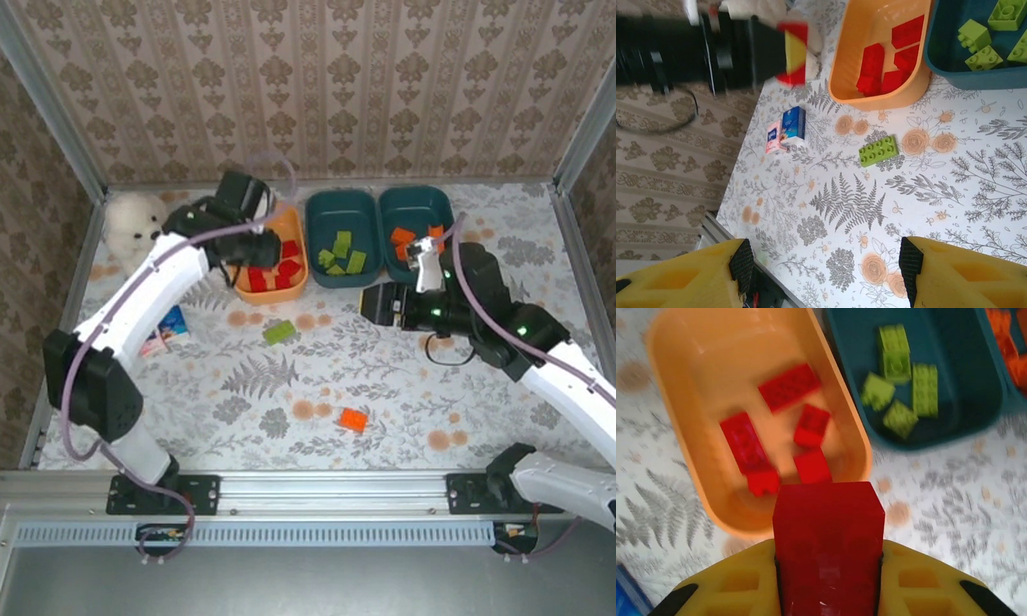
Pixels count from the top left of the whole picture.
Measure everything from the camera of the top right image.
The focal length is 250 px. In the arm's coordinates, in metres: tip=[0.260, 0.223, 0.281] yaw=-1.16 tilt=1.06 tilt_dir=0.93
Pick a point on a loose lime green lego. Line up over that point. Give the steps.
Loose lime green lego: pixel (878, 150)
Spot straight below the gripper: (984, 257)
Error right in the image ≈ -0.105 m
Error up in the image ≈ 0.159 m
Image right, in the arm's axes = (cos(yaw), sin(yaw)) = (cos(-1.16), sin(-1.16)) = (0.399, -0.917)
Image up, in the arm's axes = (-sin(yaw), cos(yaw)) = (0.917, 0.399)
Move = error right × image right + error up × image up = -0.105 × (0.399, -0.917) + 0.159 × (0.917, 0.399) = (0.104, 0.160) m
New position = tip + move = (0.260, 0.223) + (0.104, 0.160) = (0.364, 0.383) m
Length of the move = √(0.104² + 0.160²) = 0.191 m
Lined up before the move (within 0.02 m)? 0.191 ≥ 0.02, so no
